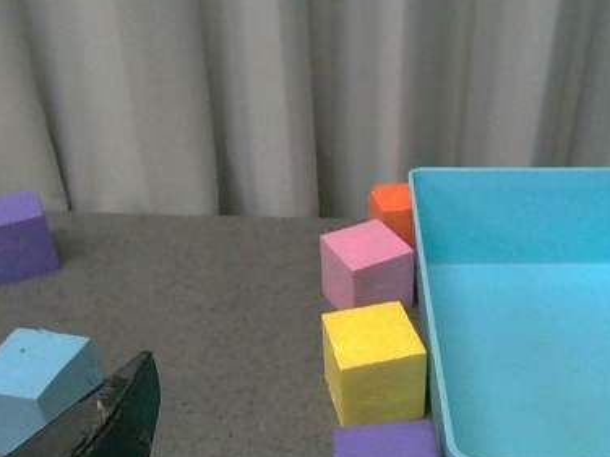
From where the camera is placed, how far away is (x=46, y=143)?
2.354 ft

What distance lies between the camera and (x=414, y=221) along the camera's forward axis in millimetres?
499

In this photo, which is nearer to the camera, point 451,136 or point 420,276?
point 420,276

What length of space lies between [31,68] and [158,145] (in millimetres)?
146

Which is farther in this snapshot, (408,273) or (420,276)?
(408,273)

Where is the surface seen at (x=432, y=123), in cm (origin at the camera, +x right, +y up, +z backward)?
(14.0, 11.5, -70.0)

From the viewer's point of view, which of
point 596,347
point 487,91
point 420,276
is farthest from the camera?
point 487,91

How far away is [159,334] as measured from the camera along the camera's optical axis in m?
0.554

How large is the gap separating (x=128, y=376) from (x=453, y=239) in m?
0.539

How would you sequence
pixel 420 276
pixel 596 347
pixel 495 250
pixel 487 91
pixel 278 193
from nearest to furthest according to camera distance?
pixel 420 276, pixel 596 347, pixel 495 250, pixel 487 91, pixel 278 193

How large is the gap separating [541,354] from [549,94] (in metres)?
0.276

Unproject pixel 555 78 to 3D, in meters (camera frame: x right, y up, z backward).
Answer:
(0.251, 0.151, -0.627)

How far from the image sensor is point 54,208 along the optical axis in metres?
0.754

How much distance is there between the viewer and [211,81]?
689 mm

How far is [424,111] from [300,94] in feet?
0.440

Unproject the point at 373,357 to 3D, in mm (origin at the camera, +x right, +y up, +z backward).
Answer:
(46, -84, -422)

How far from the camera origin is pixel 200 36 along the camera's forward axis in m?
0.655

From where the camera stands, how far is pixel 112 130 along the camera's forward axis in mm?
692

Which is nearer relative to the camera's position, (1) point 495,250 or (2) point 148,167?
(1) point 495,250

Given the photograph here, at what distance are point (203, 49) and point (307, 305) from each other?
11.29 inches

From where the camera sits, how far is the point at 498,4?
62.6cm

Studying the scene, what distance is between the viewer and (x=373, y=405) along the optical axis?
43.8 cm

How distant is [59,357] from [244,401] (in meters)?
0.131
